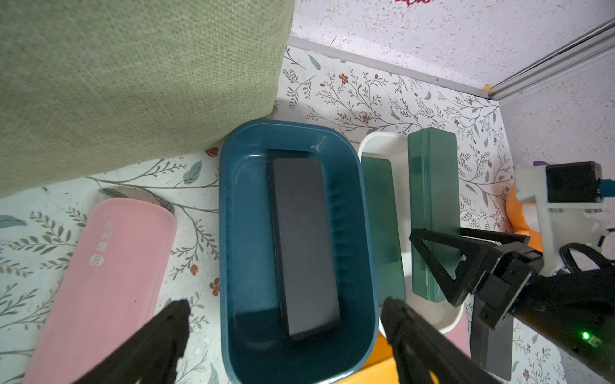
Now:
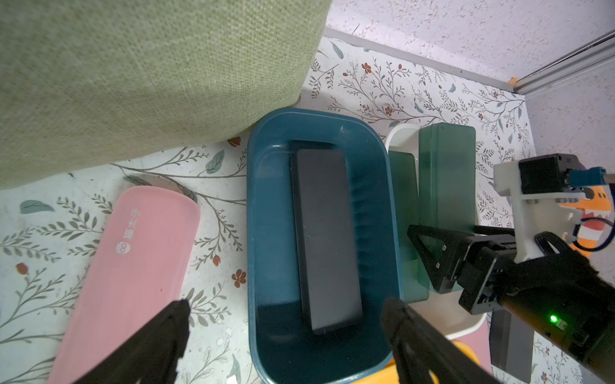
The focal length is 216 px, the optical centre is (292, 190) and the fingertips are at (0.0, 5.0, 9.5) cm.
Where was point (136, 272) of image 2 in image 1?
[110, 284]
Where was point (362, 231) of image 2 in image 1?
[340, 237]
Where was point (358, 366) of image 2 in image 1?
[333, 370]
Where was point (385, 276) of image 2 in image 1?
[361, 280]
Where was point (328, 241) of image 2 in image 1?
[305, 247]
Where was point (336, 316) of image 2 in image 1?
[314, 320]
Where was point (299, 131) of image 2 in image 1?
[276, 140]
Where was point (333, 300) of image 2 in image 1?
[312, 304]
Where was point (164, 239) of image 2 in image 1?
[140, 250]
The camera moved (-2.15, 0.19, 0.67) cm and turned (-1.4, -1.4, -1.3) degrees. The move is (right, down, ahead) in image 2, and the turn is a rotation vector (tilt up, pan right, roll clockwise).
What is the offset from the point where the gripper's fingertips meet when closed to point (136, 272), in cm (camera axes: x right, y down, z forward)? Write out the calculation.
Match in image 1: (110, 284)
Lens distortion: small, but non-square pixels can throw off triangulation
Estimated depth ≈ 20.1 cm
Right of the camera ≈ -14.5 cm
Down from the camera ≈ 7.2 cm
From the fingertips = (right, down, depth) - fingertips = (-14.5, 7.2, 20.1) - (0.0, 5.0, 9.5) = (-14.5, 2.2, 10.6) cm
Between the fingers? no
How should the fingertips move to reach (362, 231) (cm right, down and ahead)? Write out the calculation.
Match in image 1: (340, 237)
Lens distortion: small
With the camera's turn undone = (340, 237) rotated by (1.4, 1.4, 1.3) degrees = (344, 233)
Parallax in x = 344 - 362 = -18 px
Pixels from centre = 344 - 292 = 52 px
Depth = (focal length · move right - pixels from centre · move ahead) / parallax = (216 · (-2.15) - 52 · 0.67) / (-18) = (-464.4 - 34.84) / (-18) = -499.24 / (-18) = 27.7 cm
Right of the camera ≈ 9.0 cm
Down from the camera ≈ 5.0 cm
From the fingertips = (right, down, depth) - fingertips = (9.0, 5.0, 27.7) - (0.0, 5.0, 9.5) = (9.0, 0.0, 18.2) cm
Between the fingers? no
